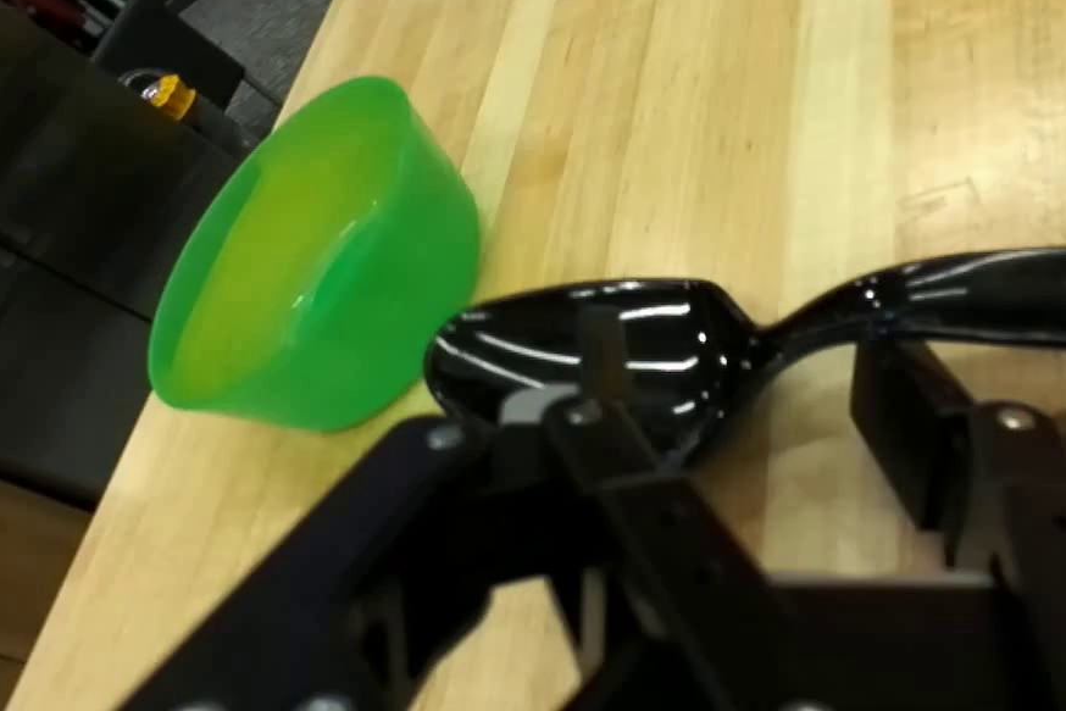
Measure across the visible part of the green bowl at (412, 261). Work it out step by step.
Physical size: about 10.2 cm
Edges: (233, 415), (423, 125)
Apparent size = sqrt((423 - 233)^2 + (415 - 125)^2) = 347 px
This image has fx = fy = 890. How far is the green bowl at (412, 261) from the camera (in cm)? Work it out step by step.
Depth = focal length * physical size / apparent size = 890 * 10.2 / 347 = 26.2 cm
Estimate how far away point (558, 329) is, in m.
0.191
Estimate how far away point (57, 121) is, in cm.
218.8
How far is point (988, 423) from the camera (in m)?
0.123
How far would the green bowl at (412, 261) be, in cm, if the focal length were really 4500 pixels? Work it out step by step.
Depth = focal length * physical size / apparent size = 4500 * 10.2 / 347 = 132.3 cm
